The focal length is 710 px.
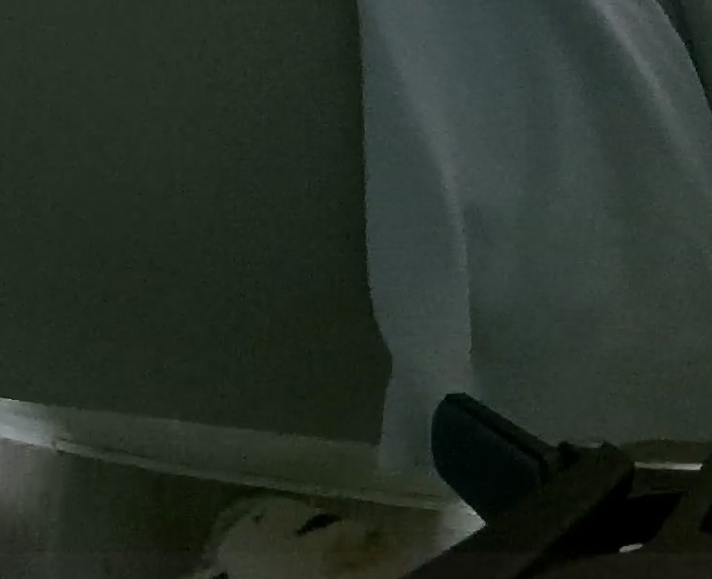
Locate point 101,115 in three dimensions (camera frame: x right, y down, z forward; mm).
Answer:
(-70, -49, 186)

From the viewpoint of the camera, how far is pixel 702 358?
0.684 feet

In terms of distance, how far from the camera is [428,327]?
0.184 meters

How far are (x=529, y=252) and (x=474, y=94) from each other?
0.172 ft

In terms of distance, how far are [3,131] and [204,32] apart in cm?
6.8

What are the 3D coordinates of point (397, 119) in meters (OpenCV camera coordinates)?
(0.013, -0.049, 0.203)

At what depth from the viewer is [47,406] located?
0.531 ft

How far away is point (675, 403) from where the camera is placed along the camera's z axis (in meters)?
0.203

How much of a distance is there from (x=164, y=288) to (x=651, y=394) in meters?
0.145

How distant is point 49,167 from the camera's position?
178 millimetres

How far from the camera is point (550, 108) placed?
22.0cm

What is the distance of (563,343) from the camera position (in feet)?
0.653

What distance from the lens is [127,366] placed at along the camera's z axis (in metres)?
0.169

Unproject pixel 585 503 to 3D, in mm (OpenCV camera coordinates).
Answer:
(31, 28, 88)

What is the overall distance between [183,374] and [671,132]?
0.181 m

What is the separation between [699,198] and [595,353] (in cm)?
7.3

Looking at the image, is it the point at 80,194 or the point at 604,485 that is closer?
the point at 604,485

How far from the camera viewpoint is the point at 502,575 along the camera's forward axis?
7.2 centimetres

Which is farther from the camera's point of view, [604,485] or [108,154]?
[108,154]

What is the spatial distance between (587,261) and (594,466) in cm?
11.8

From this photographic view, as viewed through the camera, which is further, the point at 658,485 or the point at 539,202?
the point at 539,202
